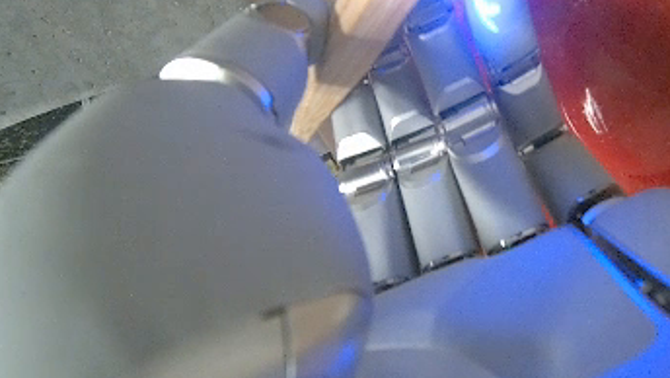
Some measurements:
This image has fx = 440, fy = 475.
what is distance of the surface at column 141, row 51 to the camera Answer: 94.0 cm
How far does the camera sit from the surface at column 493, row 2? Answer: 10.2 cm
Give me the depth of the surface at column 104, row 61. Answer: 92.8 cm
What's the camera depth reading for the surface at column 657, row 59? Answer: 17.0 cm
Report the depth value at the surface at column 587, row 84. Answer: 21.2 cm
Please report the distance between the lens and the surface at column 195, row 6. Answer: 92.4 cm
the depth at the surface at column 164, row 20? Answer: 91.8 cm
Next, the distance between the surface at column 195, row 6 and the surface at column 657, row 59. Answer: 90.0 cm
